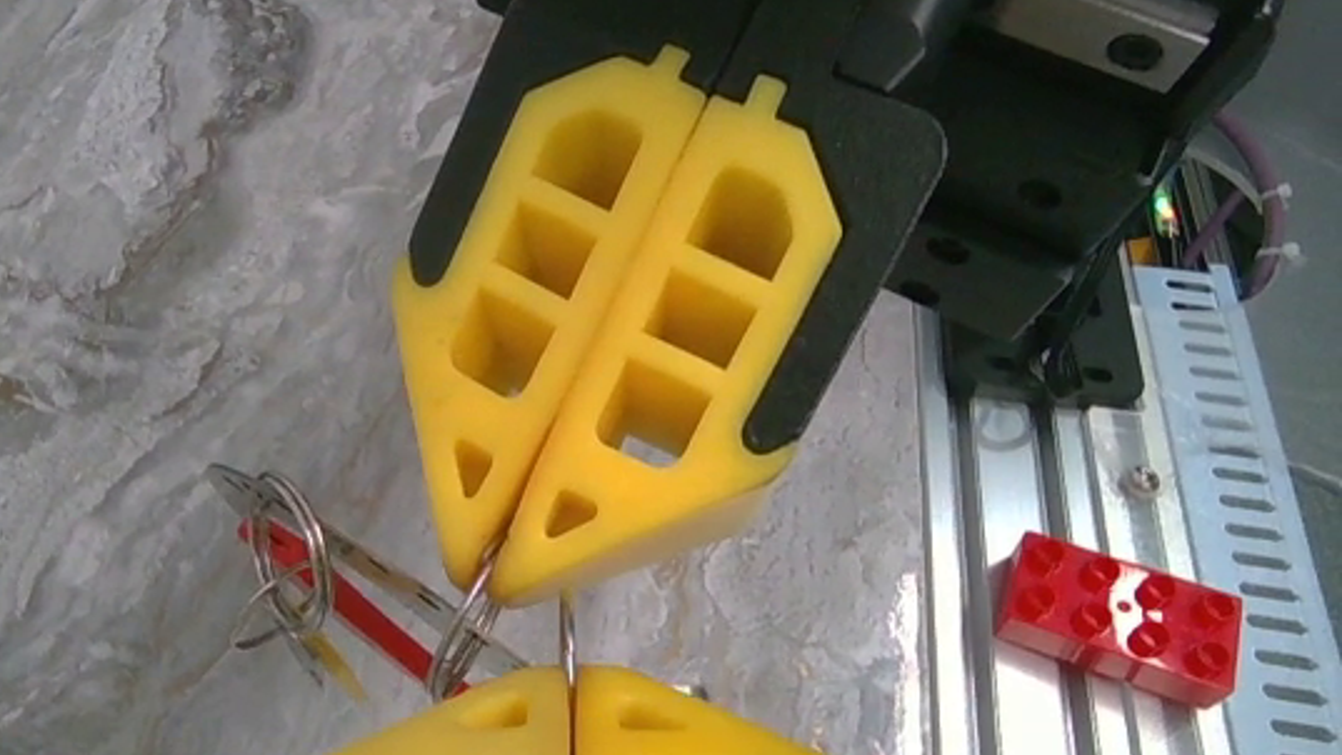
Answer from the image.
Q: At what distance from the camera does the red toy brick appear (mm)? Just the number.
A: 294
Q: Before I pick it up, is the red toy brick wider than 22 mm?
A: Yes.
